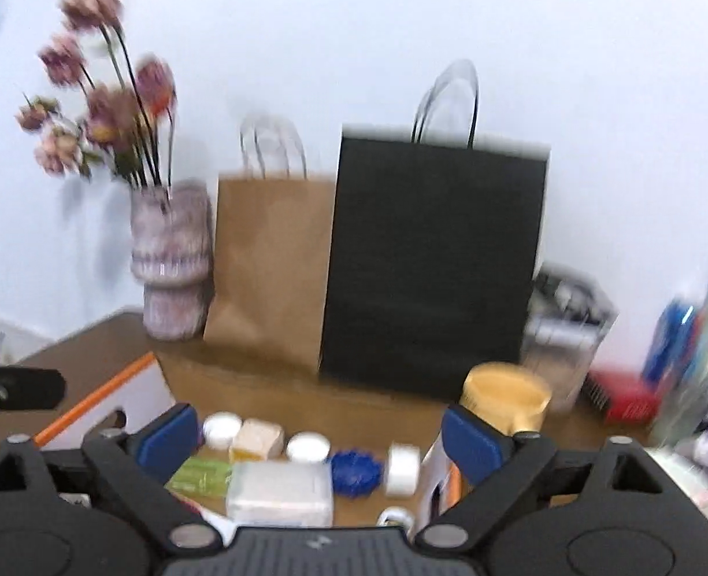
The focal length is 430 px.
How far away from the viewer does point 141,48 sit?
2.105 feet

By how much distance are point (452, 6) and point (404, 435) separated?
0.566 meters

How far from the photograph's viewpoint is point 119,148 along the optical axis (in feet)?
1.692

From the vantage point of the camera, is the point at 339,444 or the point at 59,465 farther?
the point at 339,444

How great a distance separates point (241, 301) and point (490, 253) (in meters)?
0.373

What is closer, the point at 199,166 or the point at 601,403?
the point at 601,403

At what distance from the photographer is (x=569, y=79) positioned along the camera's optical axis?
49.7 centimetres

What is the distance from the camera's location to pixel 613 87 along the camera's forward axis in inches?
18.91

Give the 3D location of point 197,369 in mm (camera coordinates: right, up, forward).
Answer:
(-170, -88, 442)

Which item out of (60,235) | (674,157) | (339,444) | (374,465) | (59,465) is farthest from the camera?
(60,235)

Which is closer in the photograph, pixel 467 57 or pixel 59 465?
pixel 59 465

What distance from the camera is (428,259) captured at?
50.9cm

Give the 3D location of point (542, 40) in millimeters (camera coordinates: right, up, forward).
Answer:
(271, 349, 491)

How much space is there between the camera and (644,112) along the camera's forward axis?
0.475m

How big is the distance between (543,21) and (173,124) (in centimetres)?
61.8

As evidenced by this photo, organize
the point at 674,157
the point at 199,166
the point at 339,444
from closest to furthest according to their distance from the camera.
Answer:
the point at 339,444, the point at 674,157, the point at 199,166

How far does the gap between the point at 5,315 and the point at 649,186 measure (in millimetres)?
1542

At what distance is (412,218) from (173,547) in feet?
1.578

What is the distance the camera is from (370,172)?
1.668 feet

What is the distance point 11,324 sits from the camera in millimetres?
953

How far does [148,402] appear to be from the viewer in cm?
41.3

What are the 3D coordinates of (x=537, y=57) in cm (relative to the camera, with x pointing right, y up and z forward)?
(26.2, 32.3, 50.1)

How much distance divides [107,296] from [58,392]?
78.1 centimetres
